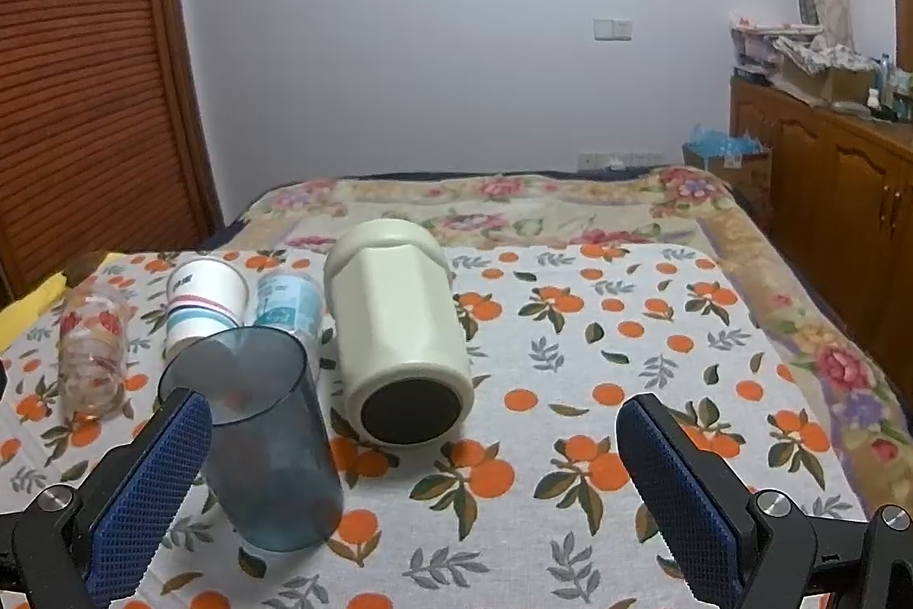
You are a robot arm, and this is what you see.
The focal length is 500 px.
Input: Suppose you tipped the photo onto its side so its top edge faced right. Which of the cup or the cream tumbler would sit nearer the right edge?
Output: the cream tumbler
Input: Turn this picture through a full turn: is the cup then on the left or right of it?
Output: left
